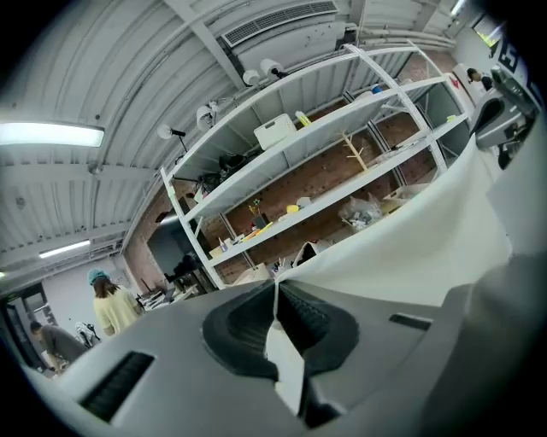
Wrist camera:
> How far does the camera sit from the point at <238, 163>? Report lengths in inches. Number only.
29.2
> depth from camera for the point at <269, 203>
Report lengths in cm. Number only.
143.3
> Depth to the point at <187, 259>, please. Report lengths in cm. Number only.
127.3
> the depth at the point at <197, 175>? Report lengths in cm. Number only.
119.7
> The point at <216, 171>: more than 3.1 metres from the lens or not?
no
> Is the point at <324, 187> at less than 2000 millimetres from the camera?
yes
